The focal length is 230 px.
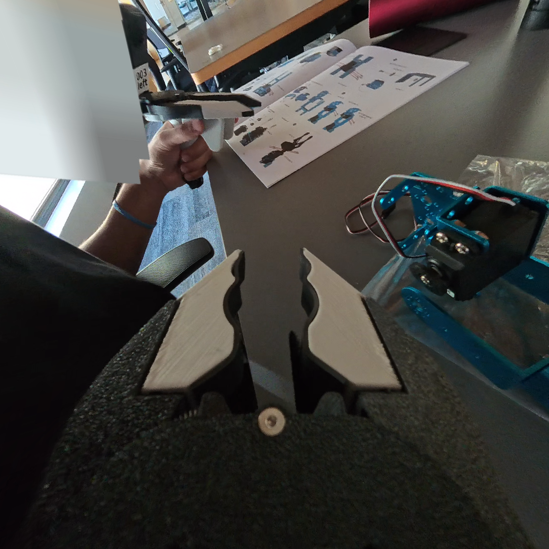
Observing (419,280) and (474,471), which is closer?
(474,471)

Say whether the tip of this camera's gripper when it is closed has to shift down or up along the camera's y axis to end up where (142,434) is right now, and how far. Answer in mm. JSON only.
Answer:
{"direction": "down", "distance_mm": 52}

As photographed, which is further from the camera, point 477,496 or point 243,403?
point 243,403

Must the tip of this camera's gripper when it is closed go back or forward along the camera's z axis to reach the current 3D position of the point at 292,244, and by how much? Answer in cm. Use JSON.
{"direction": "forward", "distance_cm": 6.6}

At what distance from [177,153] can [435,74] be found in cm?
36.1

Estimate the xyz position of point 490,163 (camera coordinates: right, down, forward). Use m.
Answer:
(0.179, -0.092, 0.191)

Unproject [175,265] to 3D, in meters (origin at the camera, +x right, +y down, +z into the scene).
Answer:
(-0.186, -0.018, 0.436)

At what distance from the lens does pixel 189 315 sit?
86mm

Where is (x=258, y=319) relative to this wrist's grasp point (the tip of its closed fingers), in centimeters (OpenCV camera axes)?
(-1.3, 5.2, 3.5)

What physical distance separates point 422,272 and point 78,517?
139mm

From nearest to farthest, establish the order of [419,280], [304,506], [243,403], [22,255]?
[304,506] → [419,280] → [243,403] → [22,255]

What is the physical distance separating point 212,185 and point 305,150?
0.139 m

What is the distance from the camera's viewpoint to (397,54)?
0.346 meters

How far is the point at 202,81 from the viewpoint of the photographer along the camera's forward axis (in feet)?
2.604

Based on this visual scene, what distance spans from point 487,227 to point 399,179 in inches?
5.22

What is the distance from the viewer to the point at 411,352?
0.235 feet

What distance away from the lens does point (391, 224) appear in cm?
19.3

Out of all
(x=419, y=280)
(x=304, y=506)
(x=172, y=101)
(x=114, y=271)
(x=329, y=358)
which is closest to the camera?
(x=304, y=506)

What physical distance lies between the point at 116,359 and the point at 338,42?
0.597 meters

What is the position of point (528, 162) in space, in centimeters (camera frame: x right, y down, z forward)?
(19.7, -8.7, 17.9)

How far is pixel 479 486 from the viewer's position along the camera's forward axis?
0.149ft

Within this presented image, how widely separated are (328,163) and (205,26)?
5.791 feet

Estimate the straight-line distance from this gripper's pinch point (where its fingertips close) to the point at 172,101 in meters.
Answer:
0.300

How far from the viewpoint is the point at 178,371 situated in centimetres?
6.6

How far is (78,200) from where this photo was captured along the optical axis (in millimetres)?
1847

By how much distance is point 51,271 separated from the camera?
0.185m
